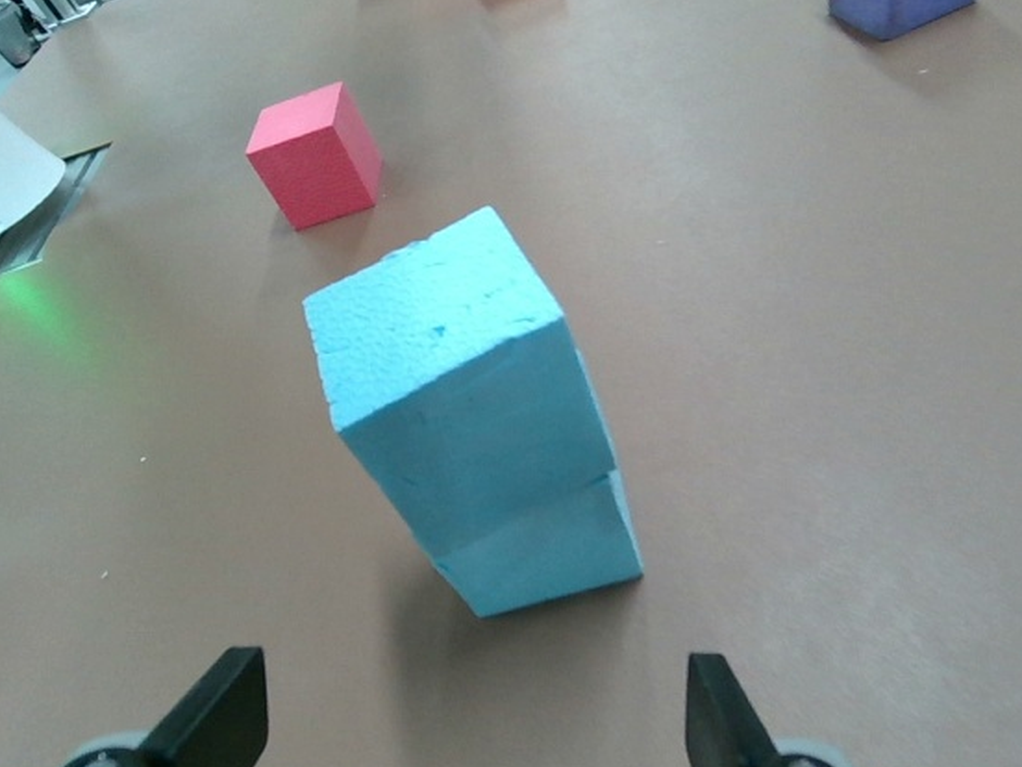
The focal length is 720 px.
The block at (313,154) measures 8 cm across.
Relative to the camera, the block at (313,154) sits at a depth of 44 cm.
